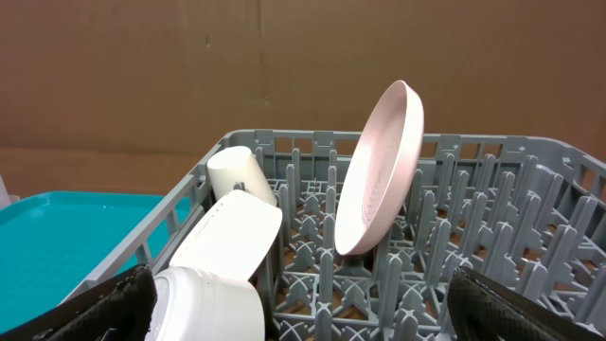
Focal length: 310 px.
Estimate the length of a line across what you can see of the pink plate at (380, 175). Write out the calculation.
Physical size ≈ 15.1 cm
Edge pixels: (352, 253), (410, 88)
Size in pixels = √((410 - 352)² + (253 - 88)²) = 175 px
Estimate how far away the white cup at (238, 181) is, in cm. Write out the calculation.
Physical size ≈ 6.4 cm
Edge pixels: (215, 193), (262, 171)
Size in pixels = √((262 - 215)² + (193 - 171)²) = 52 px
Depth = focal length × physical size / size in pixels = 310 × 6.4 / 52 = 38.2 cm
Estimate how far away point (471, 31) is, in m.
0.496
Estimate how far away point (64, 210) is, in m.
0.473
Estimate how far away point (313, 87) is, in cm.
57.2
